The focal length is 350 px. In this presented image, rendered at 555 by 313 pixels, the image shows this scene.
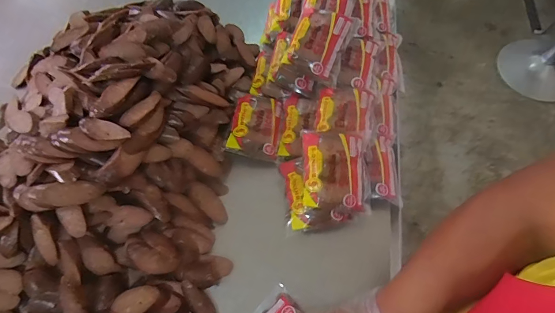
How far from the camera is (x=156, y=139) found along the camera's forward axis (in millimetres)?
590

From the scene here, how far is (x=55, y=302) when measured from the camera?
53.8cm

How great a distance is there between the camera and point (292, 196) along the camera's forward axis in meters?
0.612

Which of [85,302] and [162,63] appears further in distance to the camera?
[162,63]

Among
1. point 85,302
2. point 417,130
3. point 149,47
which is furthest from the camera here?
point 417,130

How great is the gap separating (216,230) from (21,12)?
0.822 m

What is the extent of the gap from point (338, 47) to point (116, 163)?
443 mm

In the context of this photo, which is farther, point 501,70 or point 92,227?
point 501,70

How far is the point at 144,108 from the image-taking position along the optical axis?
57.8 centimetres

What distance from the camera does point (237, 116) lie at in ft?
2.206

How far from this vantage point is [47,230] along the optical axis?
0.550 metres

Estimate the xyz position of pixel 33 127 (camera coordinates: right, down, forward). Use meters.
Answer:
(-0.427, -0.050, 0.609)

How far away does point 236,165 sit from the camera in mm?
680

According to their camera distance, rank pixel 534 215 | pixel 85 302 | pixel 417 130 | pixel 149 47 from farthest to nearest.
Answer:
pixel 417 130 > pixel 149 47 > pixel 85 302 > pixel 534 215

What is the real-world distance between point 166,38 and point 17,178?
34.5cm

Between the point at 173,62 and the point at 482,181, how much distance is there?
1.403 m

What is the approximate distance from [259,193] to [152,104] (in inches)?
10.16

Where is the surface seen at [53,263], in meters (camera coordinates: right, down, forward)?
(-0.360, 0.172, 0.561)

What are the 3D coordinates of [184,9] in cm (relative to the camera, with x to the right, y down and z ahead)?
(-21.3, -33.8, 80.1)

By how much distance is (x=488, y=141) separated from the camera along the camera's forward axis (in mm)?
1568

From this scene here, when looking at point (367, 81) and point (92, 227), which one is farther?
point (367, 81)

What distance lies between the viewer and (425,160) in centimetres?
152.0

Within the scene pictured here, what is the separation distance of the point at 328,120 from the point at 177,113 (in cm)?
27.3
